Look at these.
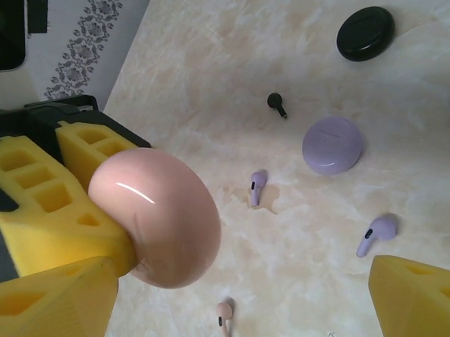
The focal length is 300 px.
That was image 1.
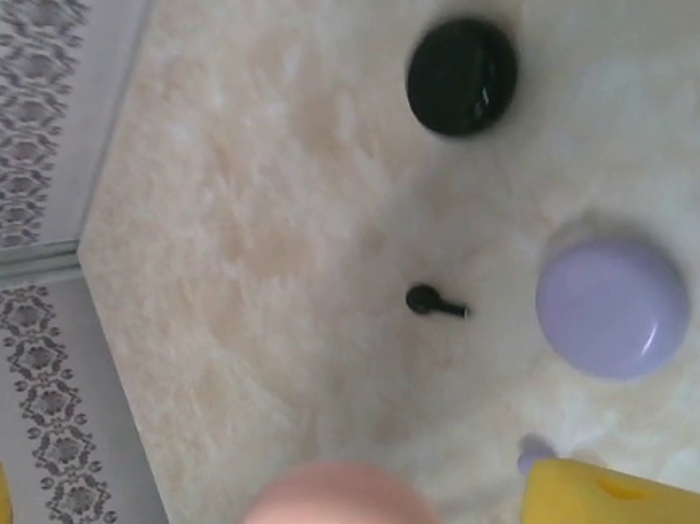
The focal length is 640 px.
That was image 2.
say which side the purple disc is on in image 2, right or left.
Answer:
Right.
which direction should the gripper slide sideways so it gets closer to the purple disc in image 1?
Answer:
Right.
